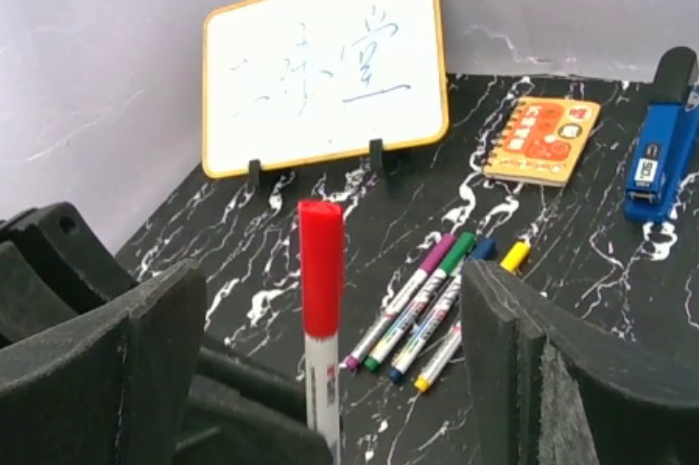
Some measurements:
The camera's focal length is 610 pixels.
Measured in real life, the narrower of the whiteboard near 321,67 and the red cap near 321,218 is the red cap.
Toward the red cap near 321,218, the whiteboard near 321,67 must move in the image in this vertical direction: down.
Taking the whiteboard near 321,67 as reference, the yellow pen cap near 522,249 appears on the right side in the photo.
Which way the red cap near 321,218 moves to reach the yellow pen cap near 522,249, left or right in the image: right.
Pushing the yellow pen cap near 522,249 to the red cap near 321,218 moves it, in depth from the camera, closer
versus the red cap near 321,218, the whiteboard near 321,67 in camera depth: farther
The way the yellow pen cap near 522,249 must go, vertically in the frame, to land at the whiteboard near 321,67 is up.
